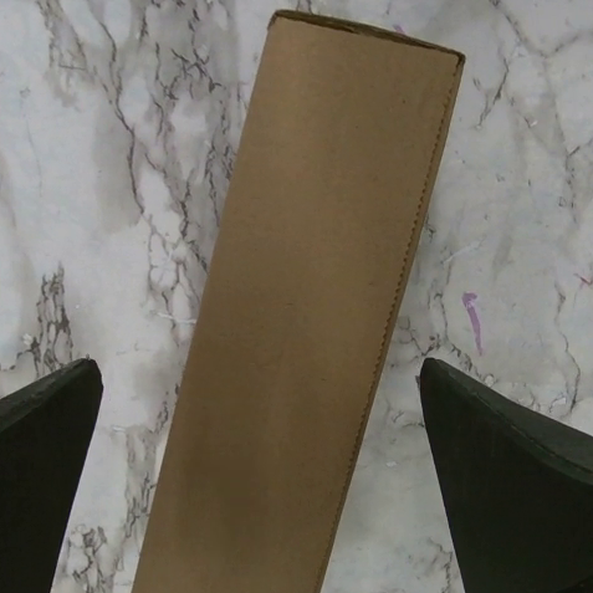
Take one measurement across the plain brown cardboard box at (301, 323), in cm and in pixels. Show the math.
Real size ≈ 5.0 cm
Endpoints: (202, 299), (387, 345)
Size in the image = √((387 - 202)² + (345 - 299)²) = 191 px
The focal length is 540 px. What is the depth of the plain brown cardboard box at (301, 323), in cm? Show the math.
Depth = focal length · real size / size in the image = 540 · 5.0 / 191 = 14.1 cm
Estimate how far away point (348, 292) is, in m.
0.138
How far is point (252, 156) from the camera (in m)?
0.140
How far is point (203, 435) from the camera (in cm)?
14.5
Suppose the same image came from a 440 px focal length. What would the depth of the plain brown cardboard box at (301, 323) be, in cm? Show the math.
Depth = focal length · real size / size in the image = 440 · 5.0 / 191 = 11.5 cm
